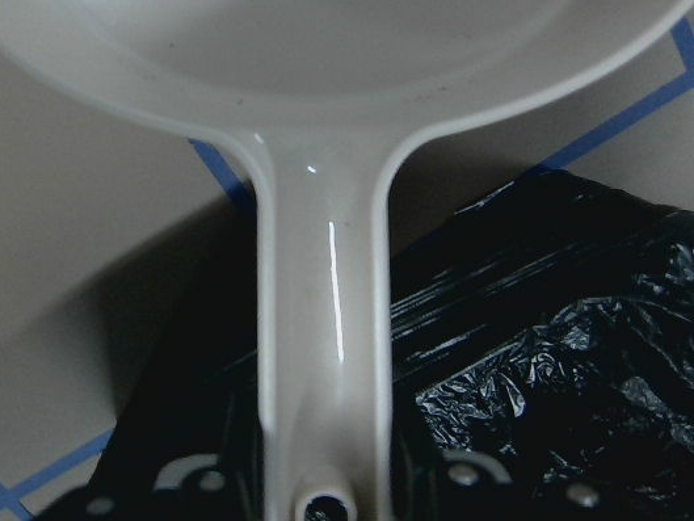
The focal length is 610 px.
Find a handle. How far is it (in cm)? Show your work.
Pixel: (322, 187)
Edge pixels: (260, 327), (389, 326)
Size in pixels = sqrt((389 - 260)^2 + (327 - 326)^2) = 129 px
Physical size: about 2.9 cm
Depth = focal length * physical size / size in pixels = 610 * 2.9 / 129 = 13.7 cm
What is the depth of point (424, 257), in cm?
31.4
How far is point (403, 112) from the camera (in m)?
0.176
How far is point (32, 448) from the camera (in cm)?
37.0
